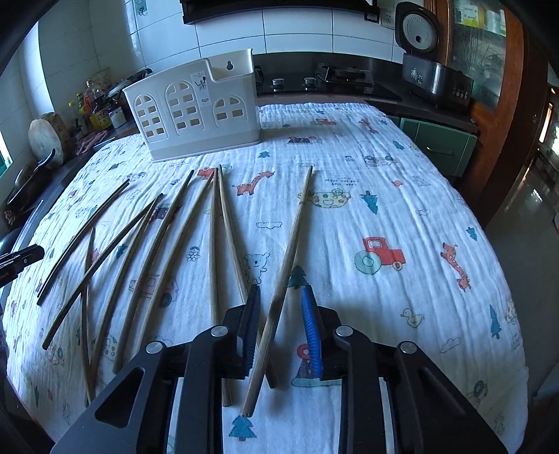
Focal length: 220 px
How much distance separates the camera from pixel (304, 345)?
12.3 cm.

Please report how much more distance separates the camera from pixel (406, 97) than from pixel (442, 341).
46.8 cm.

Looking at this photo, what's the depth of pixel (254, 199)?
20.9 cm.

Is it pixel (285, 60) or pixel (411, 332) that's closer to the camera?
Pixel (411, 332).

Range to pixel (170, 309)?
14.2 cm.

